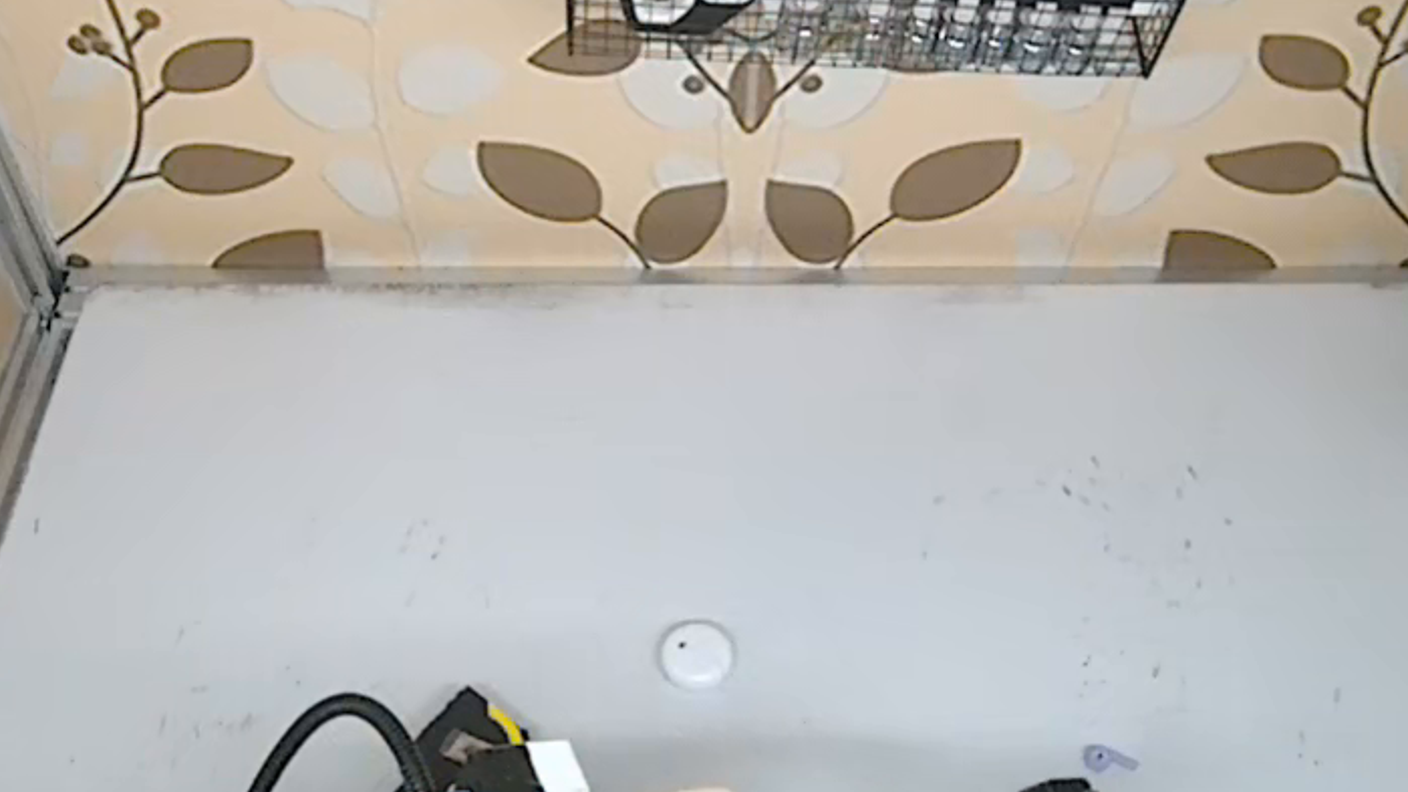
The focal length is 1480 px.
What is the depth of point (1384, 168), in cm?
118.1
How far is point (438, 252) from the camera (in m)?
1.255
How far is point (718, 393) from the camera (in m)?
1.213
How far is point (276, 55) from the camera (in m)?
1.094
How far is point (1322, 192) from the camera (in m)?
1.193
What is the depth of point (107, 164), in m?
1.184
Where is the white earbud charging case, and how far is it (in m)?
(695, 653), 0.984 m
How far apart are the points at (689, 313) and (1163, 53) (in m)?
0.447
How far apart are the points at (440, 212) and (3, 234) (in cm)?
35.4
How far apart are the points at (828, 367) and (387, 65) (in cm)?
43.1
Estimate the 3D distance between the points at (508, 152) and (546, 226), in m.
0.085
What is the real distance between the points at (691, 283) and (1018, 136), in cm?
29.0
